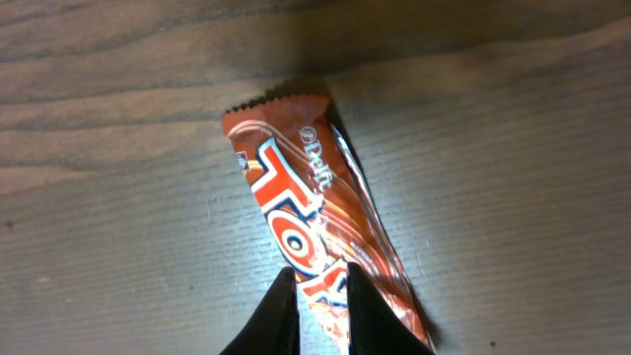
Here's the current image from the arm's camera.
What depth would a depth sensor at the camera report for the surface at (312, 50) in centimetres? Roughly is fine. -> 13 cm
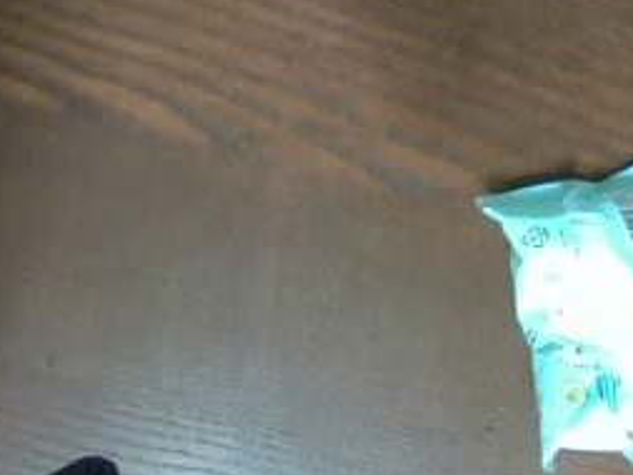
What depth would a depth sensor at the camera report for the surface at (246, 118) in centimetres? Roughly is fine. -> 36 cm
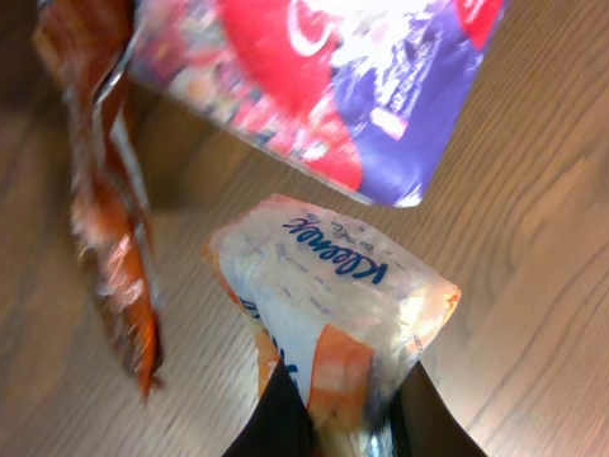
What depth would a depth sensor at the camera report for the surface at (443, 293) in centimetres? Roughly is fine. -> 8 cm
